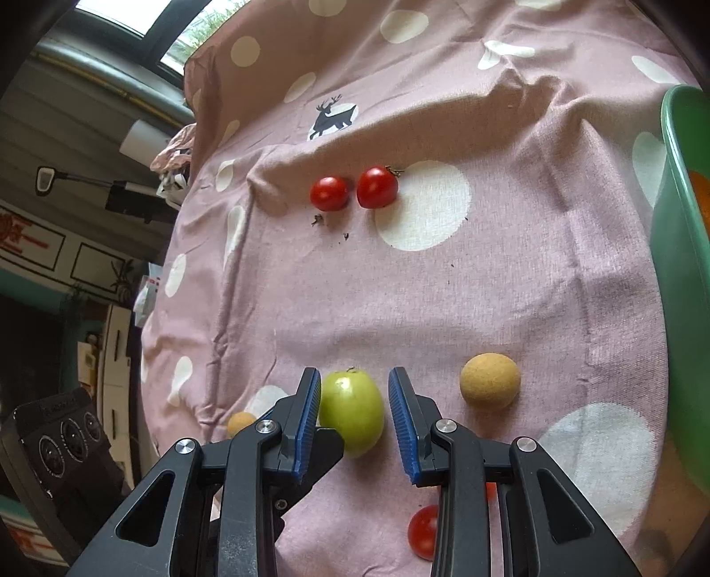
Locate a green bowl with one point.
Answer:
[679, 284]

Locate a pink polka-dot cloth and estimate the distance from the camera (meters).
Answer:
(510, 302), 0.118 meters

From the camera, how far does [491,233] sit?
13.4 cm

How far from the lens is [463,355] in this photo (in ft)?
0.414

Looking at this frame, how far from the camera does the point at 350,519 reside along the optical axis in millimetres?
122

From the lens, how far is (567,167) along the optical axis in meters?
0.098

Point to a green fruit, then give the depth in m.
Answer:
[353, 411], 0.118 m

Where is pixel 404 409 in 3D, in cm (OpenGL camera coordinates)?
(1.7, -3.6, -8.9)

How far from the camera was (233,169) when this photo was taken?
12.88 inches

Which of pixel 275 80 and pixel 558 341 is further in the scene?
pixel 275 80

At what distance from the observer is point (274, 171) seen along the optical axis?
0.221 m

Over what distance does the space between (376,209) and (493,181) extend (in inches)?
3.26

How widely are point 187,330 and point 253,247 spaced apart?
0.152 m

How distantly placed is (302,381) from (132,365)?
2.102 meters

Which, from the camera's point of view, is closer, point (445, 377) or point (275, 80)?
point (445, 377)

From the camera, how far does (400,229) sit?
170 millimetres

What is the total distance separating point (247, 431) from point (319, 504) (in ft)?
0.340

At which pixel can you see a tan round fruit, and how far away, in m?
[489, 381], 0.098 m

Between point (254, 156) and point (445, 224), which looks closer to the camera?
point (445, 224)

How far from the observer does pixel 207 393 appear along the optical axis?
18.7 cm

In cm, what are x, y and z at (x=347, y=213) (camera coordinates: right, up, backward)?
(-0.5, 6.8, -19.9)
